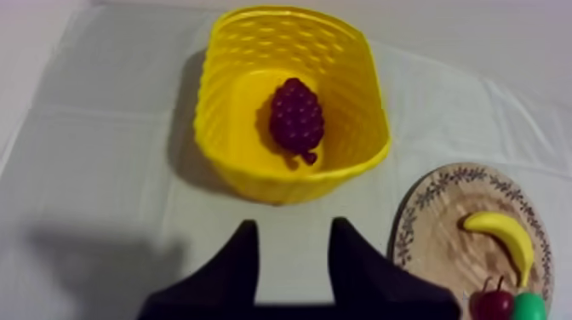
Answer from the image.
- Width of the grapes please.
(A) 4.5 cm (B) 6.9 cm (C) 2.9 cm
- (B)
- What is the longest measurement of the grapes?
(A) 9.9 cm (B) 7.0 cm
- (A)
- Distance of the grapes from the lens?
(A) 19.2 cm (B) 40.0 cm (C) 83.3 cm (D) 9.2 cm
- (B)
- Estimate the distance from the camera to the yellow basket.
(A) 66.0 cm (B) 142.4 cm (C) 30.6 cm (D) 14.2 cm
- (C)
